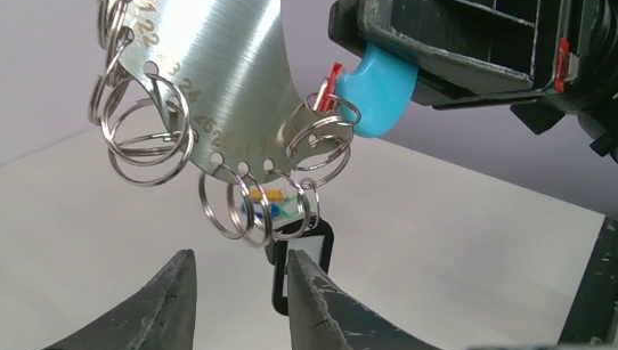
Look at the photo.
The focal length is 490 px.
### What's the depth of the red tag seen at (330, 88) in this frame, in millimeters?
160

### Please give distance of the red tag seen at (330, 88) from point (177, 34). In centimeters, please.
5.6

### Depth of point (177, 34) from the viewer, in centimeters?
12.0

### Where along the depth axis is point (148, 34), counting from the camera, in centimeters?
11.6

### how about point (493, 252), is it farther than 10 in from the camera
yes

